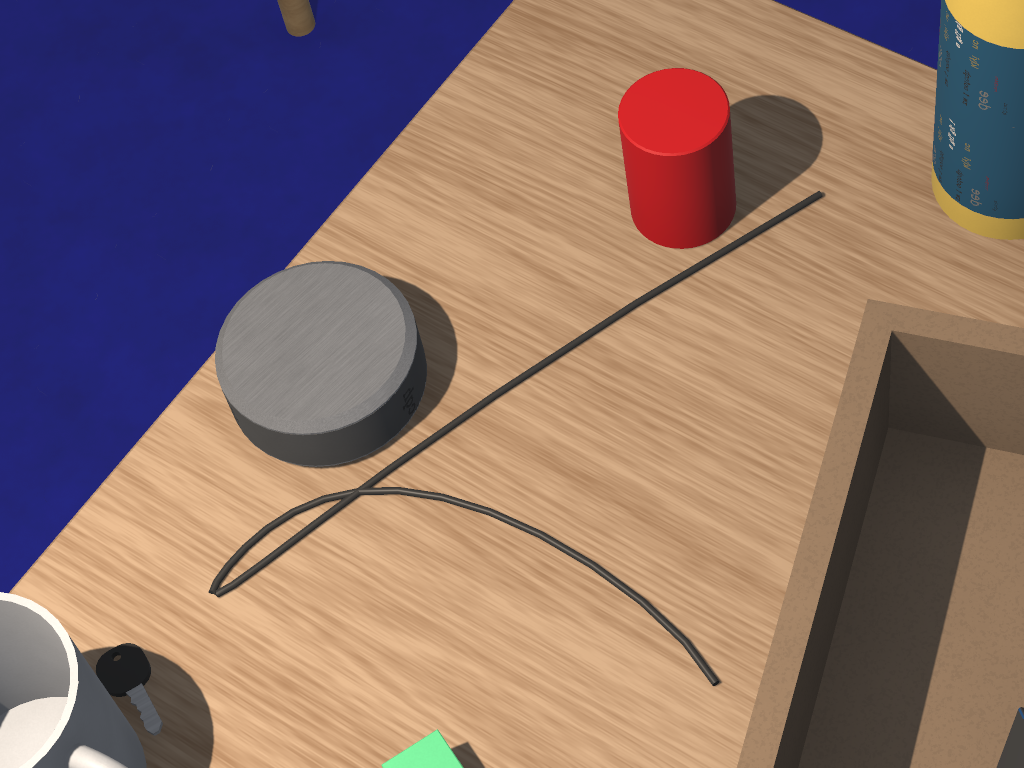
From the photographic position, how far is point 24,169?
2034mm

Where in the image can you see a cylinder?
[678,157]

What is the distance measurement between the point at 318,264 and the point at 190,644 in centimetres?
16.8

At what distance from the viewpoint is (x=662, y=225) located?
37.05 inches

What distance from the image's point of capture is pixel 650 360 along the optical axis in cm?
92.6

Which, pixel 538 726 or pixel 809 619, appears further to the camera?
pixel 538 726

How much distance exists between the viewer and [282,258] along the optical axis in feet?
6.373

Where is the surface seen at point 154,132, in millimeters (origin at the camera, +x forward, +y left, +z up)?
(2038, 330, 232)

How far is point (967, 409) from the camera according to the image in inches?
33.90

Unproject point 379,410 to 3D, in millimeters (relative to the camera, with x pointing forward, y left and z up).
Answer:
(896, 54, -11)

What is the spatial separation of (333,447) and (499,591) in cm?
9.2

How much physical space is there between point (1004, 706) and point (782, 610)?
0.108 m

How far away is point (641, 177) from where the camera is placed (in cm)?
91.9

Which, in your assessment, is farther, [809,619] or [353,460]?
[353,460]

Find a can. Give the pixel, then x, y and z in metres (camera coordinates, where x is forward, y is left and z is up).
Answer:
(321, 363), at (0.904, 0.078, 0.008)

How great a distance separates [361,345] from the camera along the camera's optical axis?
906 millimetres

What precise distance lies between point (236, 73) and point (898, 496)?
1.301m

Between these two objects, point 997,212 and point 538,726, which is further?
point 997,212

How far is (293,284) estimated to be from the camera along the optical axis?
0.926 metres
